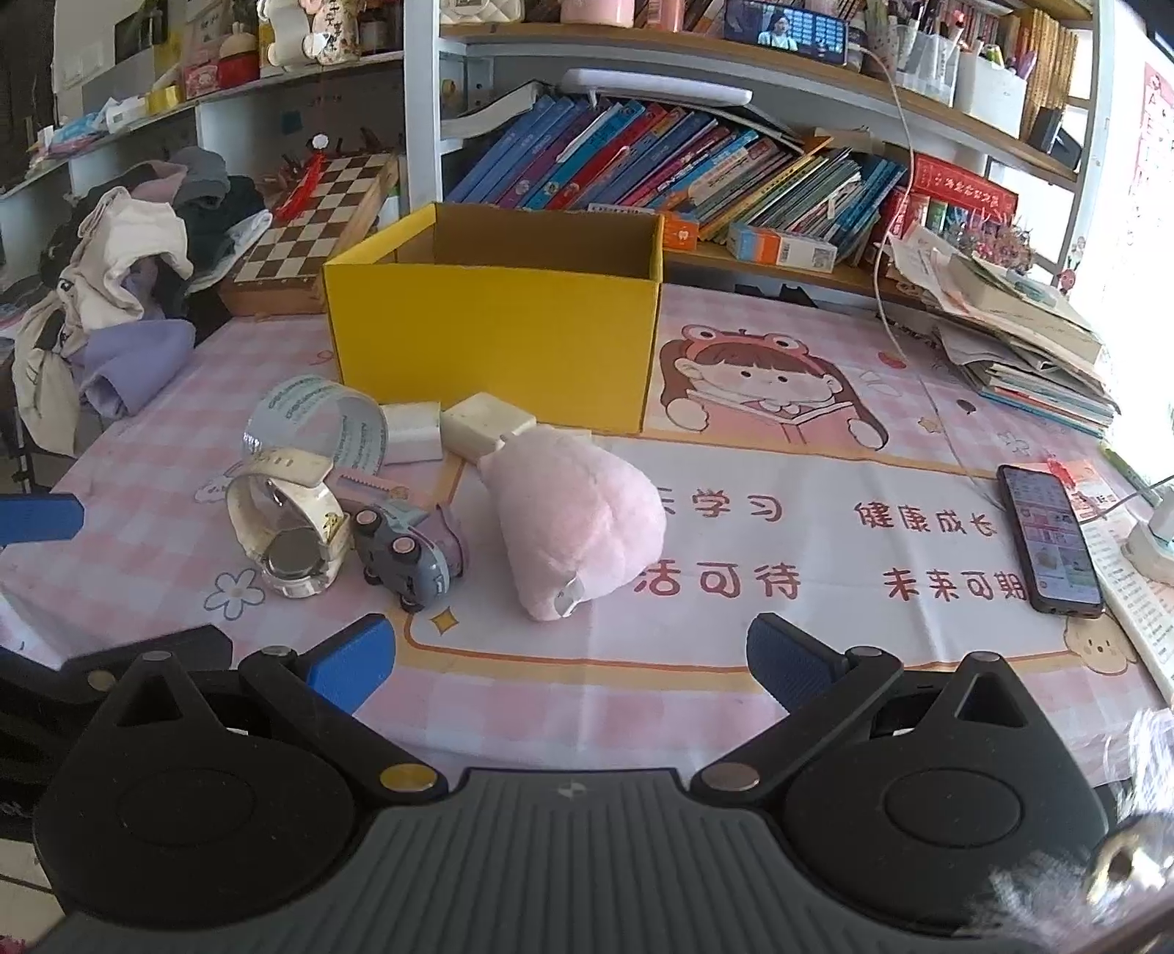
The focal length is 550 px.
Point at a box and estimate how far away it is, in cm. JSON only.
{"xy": [536, 310], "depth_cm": 34.3}
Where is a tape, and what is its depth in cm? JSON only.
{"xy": [315, 415], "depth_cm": 27.3}
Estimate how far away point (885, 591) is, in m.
0.290
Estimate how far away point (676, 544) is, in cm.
31.7
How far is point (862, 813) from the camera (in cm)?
4.5
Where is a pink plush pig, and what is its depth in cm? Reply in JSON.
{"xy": [580, 518], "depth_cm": 23.8}
